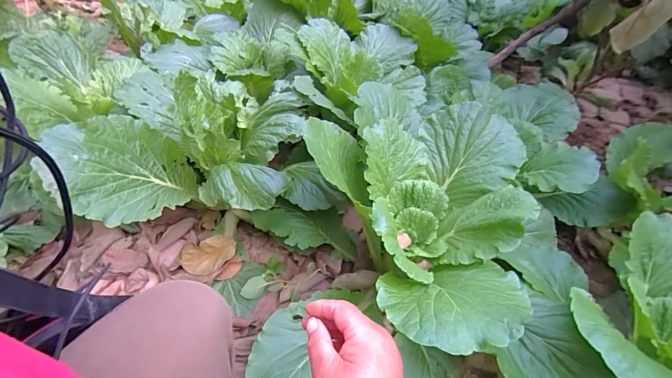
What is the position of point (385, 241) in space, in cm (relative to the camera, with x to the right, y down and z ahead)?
(8.2, 8.7, 57.6)

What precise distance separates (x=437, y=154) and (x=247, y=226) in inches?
21.96

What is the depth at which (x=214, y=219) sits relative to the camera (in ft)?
3.371

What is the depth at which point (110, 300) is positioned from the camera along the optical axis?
1.606ft

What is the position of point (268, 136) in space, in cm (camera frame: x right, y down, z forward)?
(-15.6, -12.2, 80.0)

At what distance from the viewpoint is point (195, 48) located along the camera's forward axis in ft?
4.150

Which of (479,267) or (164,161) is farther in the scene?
(164,161)

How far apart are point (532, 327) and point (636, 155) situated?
0.660m

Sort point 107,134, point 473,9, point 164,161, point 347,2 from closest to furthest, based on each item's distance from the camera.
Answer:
point 107,134
point 164,161
point 347,2
point 473,9

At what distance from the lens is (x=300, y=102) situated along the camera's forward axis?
882 mm

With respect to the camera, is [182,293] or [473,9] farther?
[473,9]

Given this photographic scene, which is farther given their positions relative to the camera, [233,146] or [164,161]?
[164,161]

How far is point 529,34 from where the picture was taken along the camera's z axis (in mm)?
1176

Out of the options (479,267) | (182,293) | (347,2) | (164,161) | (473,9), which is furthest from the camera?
(473,9)

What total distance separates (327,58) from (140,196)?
2.386ft

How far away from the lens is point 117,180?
2.402ft

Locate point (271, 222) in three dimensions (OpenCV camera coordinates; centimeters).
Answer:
(-16.0, 8.3, 86.1)

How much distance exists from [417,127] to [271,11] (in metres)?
0.876

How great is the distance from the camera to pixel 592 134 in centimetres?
137.8

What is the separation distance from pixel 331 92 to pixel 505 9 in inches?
48.59

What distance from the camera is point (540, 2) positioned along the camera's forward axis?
2.066m

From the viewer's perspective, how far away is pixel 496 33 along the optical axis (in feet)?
5.331

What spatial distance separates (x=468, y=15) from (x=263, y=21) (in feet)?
3.319
